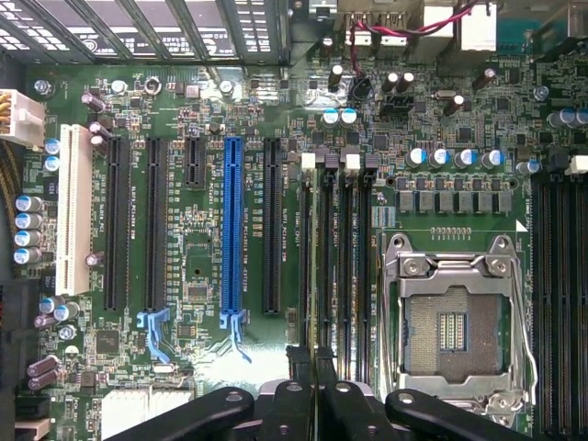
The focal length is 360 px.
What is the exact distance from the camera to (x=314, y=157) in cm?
18.2

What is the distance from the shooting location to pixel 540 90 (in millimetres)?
196

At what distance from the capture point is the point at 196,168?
0.191 meters

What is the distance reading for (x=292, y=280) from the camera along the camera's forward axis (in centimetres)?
19.2

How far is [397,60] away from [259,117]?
0.081 m

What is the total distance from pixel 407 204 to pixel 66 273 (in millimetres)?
177

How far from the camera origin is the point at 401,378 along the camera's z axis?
7.35 inches

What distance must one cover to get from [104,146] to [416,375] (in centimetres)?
20.2

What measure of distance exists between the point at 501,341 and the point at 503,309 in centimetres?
1.7

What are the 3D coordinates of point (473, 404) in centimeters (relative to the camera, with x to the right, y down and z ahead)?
(9.4, 9.3, 18.6)

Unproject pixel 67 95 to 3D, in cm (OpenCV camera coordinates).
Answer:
(-12.3, -7.1, 19.5)

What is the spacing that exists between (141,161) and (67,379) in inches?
4.84

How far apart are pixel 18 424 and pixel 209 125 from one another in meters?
0.183

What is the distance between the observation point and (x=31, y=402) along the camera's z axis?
186 millimetres

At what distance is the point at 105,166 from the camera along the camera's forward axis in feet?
0.634

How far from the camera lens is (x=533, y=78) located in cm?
19.6

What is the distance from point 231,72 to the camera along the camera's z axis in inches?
7.72

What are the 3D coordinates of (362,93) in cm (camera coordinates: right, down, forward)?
(3.7, -7.0, 19.2)
